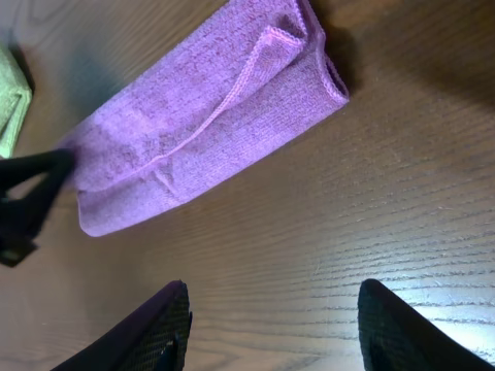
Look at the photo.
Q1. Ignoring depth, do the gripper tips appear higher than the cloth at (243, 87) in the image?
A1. no

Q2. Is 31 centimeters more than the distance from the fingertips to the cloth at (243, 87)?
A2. yes

